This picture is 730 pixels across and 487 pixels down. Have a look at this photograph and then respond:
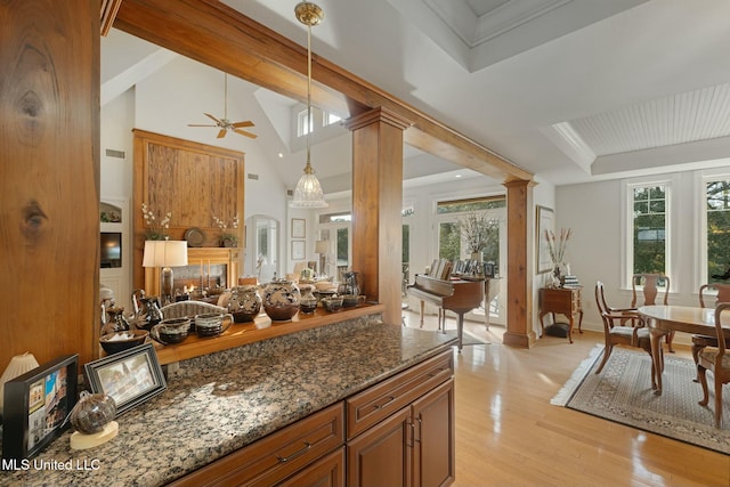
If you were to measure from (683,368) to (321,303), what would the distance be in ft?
14.2

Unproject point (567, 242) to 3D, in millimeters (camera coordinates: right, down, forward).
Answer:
(3654, -21, 5715)

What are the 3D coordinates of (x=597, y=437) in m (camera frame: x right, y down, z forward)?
(1.75, 1.46, 2.39)

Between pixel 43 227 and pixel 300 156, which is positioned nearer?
pixel 43 227

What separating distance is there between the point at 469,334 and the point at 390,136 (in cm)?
393

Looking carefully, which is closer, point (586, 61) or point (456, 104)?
point (586, 61)

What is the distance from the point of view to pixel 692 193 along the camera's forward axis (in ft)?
15.0

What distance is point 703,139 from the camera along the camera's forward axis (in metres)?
4.05

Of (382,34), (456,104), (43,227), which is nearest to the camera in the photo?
(43,227)

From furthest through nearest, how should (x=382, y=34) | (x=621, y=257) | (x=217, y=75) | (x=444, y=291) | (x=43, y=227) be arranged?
(x=217, y=75) > (x=621, y=257) > (x=444, y=291) > (x=382, y=34) > (x=43, y=227)

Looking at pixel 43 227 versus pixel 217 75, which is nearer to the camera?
pixel 43 227

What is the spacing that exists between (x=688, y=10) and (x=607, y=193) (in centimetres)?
461

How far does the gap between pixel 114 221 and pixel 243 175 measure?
2545 millimetres

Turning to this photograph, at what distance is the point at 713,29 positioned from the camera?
61.9 inches

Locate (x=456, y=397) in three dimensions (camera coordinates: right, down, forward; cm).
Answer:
(87, 147, 302)

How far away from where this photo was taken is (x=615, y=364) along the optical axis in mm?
3793

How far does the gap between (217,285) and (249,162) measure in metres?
2.87

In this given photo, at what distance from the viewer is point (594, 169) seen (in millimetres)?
4883

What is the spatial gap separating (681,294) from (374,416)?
5.71 m

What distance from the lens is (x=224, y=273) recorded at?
6613 mm

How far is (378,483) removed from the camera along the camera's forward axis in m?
1.30

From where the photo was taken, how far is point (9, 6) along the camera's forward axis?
0.91 m

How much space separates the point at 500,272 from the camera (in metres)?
5.69
